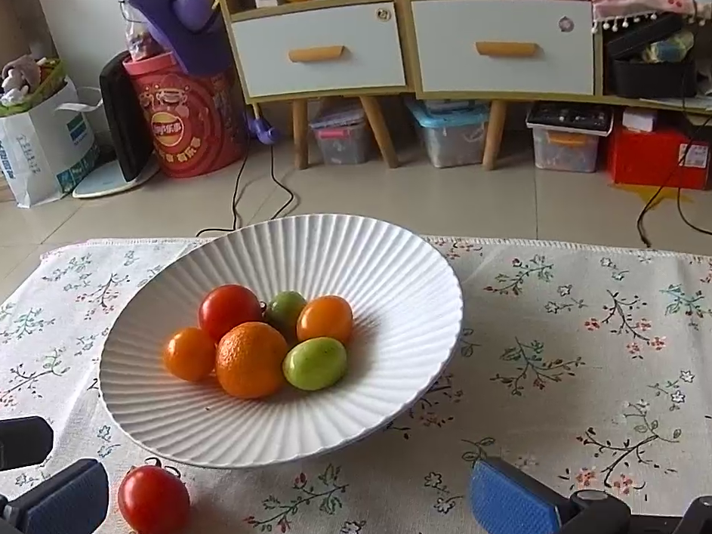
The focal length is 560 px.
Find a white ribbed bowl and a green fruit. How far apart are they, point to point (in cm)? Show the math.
White ribbed bowl: at (405, 294), depth ≈ 31.6 cm
Green fruit: at (316, 362), depth ≈ 28.7 cm
Gap in the image plane ≈ 6.4 cm
Depth gap = 31.6 - 28.7 = 2.9 cm
Distance = sqrt(gap in the image plane^2 + depth gap^2) = sqrt(6.4^2 + 2.9^2) = 7.0 cm
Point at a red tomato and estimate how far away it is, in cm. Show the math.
Position in the image: (152, 498)
Edge pixels: (127, 474), (181, 528)
Apparent span = sqrt((181 - 127)^2 + (528 - 474)^2) = 76 px
Real span ≈ 3.6 cm
Depth = focal length * real span / apparent span = 560 * 3.6 / 76 = 26.5 cm
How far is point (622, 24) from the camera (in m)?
0.787
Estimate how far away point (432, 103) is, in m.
1.128
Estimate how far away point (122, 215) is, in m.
1.337
